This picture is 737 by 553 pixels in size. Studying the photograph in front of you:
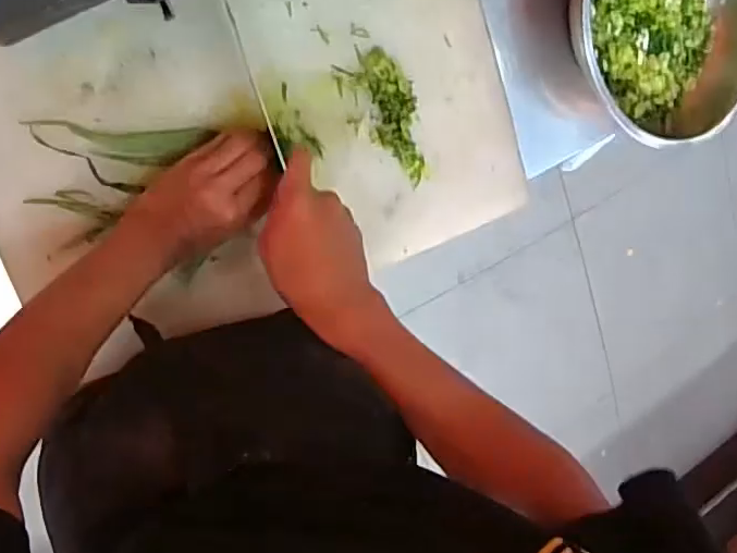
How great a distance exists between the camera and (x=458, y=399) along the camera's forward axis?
451 millimetres

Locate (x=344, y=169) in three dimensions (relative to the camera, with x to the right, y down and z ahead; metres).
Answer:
(-0.021, -0.092, 0.575)

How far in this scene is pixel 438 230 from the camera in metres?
0.622

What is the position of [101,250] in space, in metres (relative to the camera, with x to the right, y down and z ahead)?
(-0.200, -0.014, 0.477)

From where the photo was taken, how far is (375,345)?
461 millimetres

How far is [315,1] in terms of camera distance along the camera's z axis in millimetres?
518

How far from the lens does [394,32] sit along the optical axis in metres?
0.547

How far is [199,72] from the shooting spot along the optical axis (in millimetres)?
501

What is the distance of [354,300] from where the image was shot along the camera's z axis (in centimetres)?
46.9

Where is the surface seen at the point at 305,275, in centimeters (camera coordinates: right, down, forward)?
(-4.4, -0.1, 47.1)

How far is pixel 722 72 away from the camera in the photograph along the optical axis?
65.4 centimetres

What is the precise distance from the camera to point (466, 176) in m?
0.613
